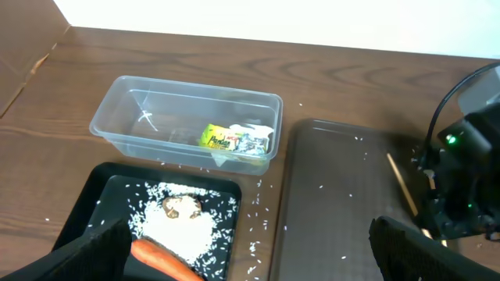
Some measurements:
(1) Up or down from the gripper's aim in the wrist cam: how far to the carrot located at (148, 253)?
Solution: Offset is 25.9 cm down.
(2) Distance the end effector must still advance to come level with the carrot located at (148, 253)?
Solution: Looks like 20.5 cm.
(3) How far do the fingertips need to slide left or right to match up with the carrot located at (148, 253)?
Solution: From here, 16.1 cm left.
